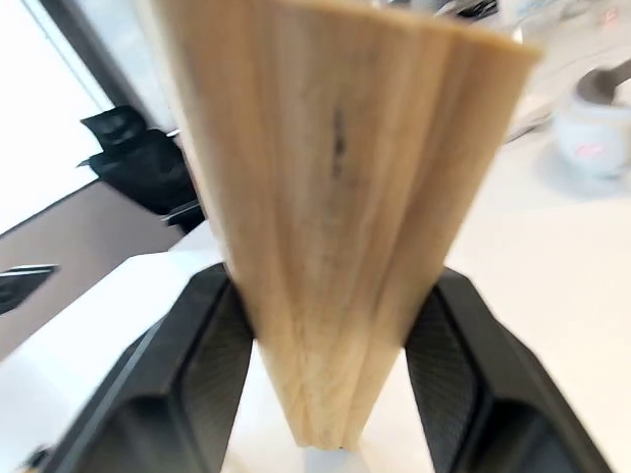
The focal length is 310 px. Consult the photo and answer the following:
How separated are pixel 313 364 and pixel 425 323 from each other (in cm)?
3.5

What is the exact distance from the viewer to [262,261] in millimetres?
63

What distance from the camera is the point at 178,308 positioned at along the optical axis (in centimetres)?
6.3

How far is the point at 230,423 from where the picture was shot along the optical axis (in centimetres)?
7.0

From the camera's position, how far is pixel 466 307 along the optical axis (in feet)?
0.206

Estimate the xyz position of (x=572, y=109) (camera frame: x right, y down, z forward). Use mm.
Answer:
(251, -124, 305)

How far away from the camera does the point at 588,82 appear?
313 millimetres

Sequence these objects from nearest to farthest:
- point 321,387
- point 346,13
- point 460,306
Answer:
point 346,13 < point 460,306 < point 321,387

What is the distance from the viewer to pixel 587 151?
0.294 meters

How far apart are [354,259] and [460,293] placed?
0.026 m

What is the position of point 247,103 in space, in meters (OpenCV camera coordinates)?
(-0.010, -0.020, 0.049)

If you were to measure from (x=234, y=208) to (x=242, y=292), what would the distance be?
0.071 ft

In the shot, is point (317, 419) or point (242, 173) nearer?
point (242, 173)

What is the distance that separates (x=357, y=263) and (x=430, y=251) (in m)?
0.015

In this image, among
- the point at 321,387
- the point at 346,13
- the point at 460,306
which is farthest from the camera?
the point at 321,387

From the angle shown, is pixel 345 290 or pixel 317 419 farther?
pixel 317 419

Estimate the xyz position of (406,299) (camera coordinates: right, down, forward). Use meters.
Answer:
(0.020, 0.014, 0.068)

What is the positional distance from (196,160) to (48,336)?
828 mm

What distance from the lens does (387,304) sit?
0.068m

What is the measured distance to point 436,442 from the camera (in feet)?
0.211

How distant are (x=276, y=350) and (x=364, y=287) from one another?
35 mm

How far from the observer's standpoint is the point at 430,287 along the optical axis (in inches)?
2.68

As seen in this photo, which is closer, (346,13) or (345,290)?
(346,13)
